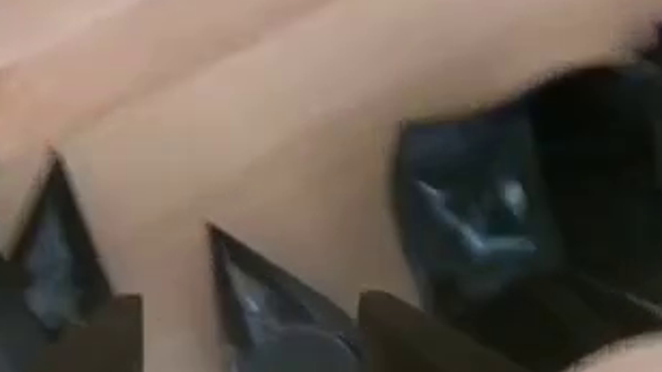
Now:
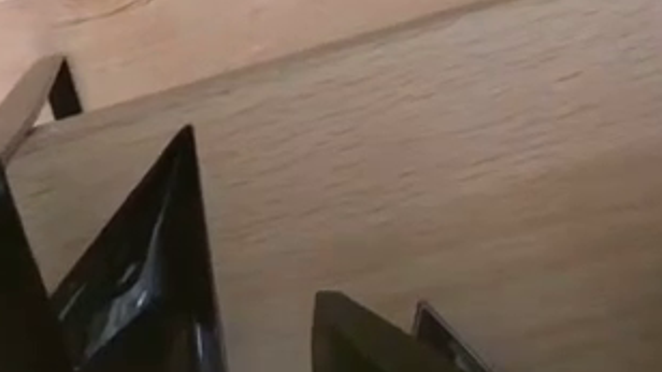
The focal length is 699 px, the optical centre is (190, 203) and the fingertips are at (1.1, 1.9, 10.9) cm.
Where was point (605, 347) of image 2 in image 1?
[352, 233]
